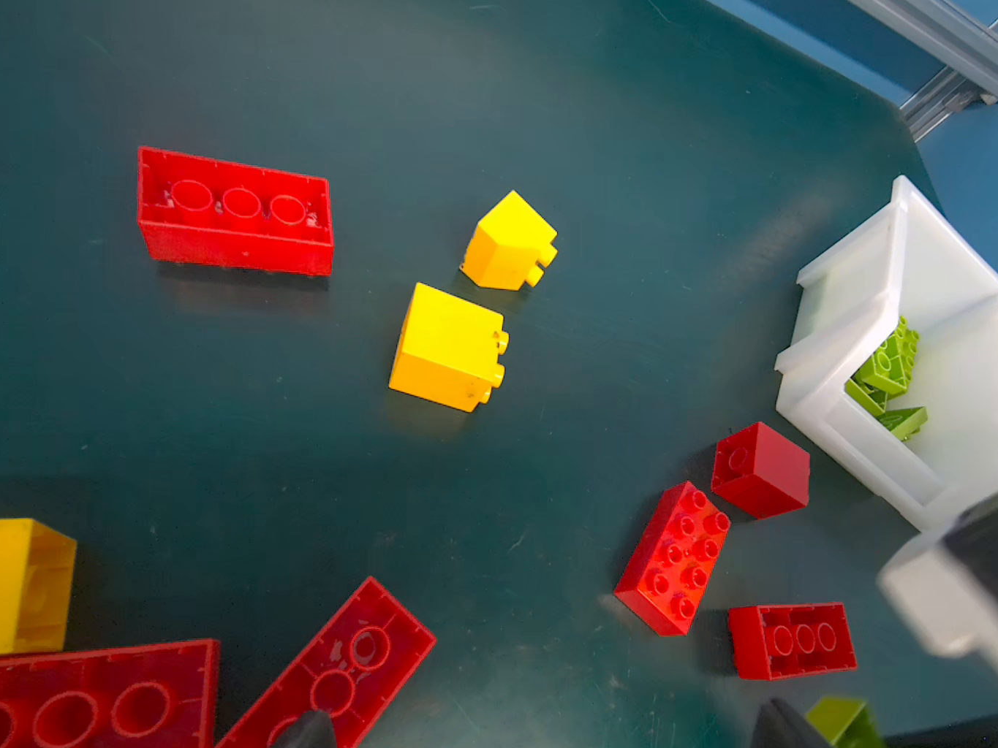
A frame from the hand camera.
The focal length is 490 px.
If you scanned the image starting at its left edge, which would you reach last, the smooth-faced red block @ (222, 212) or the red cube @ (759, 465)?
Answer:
the red cube
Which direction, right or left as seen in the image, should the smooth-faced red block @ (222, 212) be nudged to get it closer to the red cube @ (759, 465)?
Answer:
right
